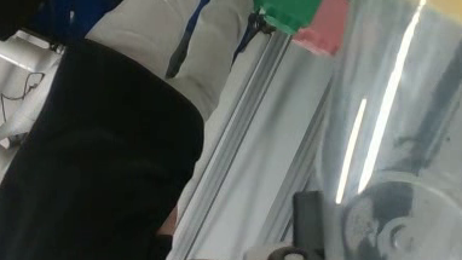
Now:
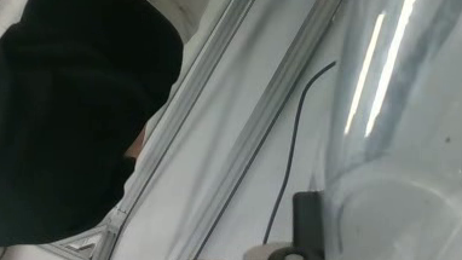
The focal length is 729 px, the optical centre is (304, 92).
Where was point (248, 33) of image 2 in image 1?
[272, 104]
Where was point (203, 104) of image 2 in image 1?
[233, 179]
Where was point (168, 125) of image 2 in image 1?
[200, 203]
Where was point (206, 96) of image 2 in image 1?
[235, 170]
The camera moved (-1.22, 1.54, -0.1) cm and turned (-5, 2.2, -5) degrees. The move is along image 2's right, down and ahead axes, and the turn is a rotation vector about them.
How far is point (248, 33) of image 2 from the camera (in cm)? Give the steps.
In image 1: (272, 104)
Lens distortion: small
Without the rotation = (272, 104) rotated by (5, -2.2, 5) degrees = (246, 36)
Parallax in y = 36 - 33 = 3 px, too small to triangulate
Depth ≈ 342.7 cm
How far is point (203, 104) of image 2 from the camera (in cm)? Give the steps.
In image 1: (233, 179)
Lens distortion: small
Without the rotation = (233, 179) rotated by (5, -2.2, 5) degrees = (201, 108)
Parallax in y = 108 - 104 = 4 px, too small to triangulate
Depth ≈ 344.2 cm
